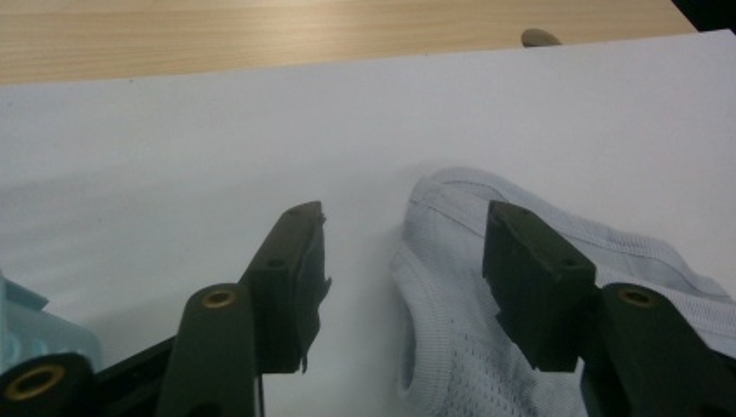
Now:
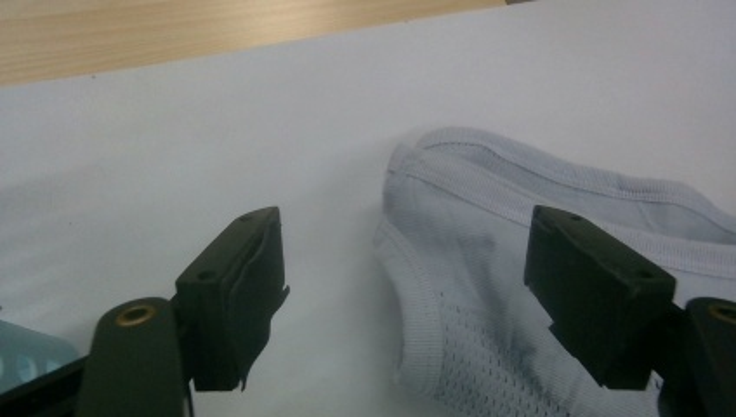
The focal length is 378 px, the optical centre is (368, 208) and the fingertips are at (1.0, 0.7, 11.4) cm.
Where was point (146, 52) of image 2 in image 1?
[179, 59]
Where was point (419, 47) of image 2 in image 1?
[436, 82]
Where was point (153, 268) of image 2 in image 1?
[175, 269]
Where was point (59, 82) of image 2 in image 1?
[100, 83]
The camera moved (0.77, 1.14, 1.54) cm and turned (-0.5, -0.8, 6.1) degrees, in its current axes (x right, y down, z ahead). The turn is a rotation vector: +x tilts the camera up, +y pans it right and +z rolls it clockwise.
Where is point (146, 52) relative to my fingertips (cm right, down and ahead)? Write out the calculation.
Match in image 1: (179, 59)
Lens distortion: small
Without the rotation = (179, 59) rotated by (0.5, 0.8, -6.1) degrees = (170, 77)
Parallax in y = 77 - 52 = 25 px
Pixels from centre = 77 - 208 = -131 px
Depth = (focal length * move down - pixels from centre * move ahead) / parallax = (378 * 1.14 - (-131) * 1.54) / 25 = (430.92 - (-201.74)) / 25 = 632.66 / 25 = 25.3 cm
Right of the camera ≈ -15.0 cm
Down from the camera ≈ -10.5 cm
From the fingertips = (right, down, depth) - fingertips = (-15.0, -10.5, 25.3) - (1.0, 0.7, 11.4) = (-16.0, -11.2, 13.9) cm
If I closed now, would that point be between the fingertips? no
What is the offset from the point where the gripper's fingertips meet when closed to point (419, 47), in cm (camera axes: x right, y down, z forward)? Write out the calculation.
Match in image 1: (436, 82)
Lens distortion: small
Without the rotation = (436, 82) rotated by (0.5, 0.8, -6.1) degrees = (428, 71)
Parallax in y = 71 - 47 = 24 px
Pixels from centre = 71 - 208 = -137 px
Depth = (focal length * move down - pixels from centre * move ahead) / parallax = (378 * 1.14 - (-137) * 1.54) / 24 = (430.92 - (-210.98)) / 24 = 641.9 / 24 = 26.7 cm
Right of the camera = (x - centre x) * depth / focal length = (419 - 368) * 26.7 / 378 = 3.6 cm
Down from the camera = (y - centre y) * depth / focal length = (47 - 208) * 26.7 / 378 = -11.4 cm
From the fingertips = (right, down, depth) - fingertips = (3.6, -11.4, 26.7) - (1.0, 0.7, 11.4) = (2.6, -12.1, 15.3) cm
If I closed now, would that point be between the fingertips? no
